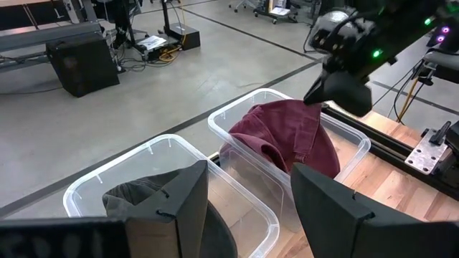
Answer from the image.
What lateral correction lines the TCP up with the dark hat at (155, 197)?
Left: 3.3 centimetres.
